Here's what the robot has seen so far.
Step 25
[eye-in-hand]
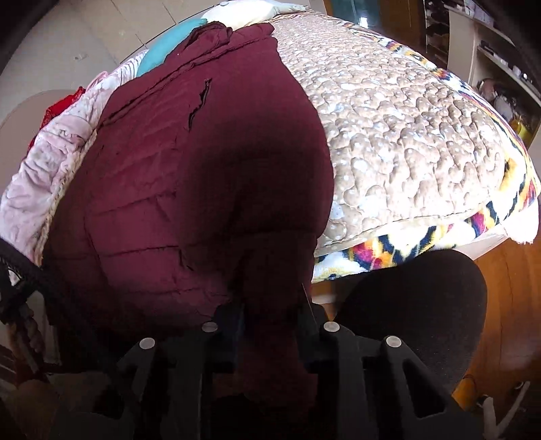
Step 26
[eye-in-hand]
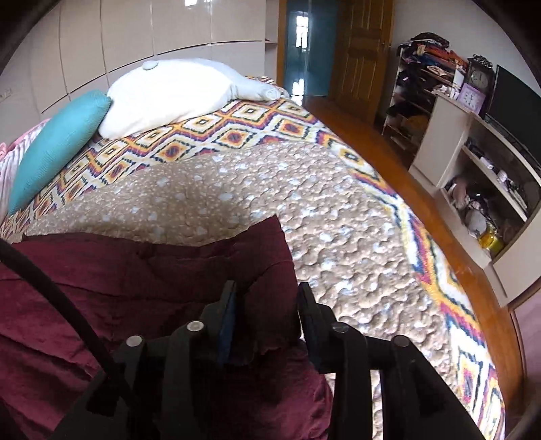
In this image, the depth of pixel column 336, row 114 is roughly 178.7 centimetres.
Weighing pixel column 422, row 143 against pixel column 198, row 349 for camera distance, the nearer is pixel column 198, row 349.
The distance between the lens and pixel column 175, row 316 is 12.9 centimetres.
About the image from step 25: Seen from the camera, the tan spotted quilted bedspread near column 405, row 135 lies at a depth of 22.2 centimetres.
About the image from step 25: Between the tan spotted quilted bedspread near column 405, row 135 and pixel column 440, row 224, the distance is 13.5 centimetres.
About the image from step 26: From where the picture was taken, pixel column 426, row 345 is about 13.7 centimetres away.
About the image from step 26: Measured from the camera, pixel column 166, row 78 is 36.3 centimetres away.
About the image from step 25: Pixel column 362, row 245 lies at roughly 20.9 centimetres from the camera.
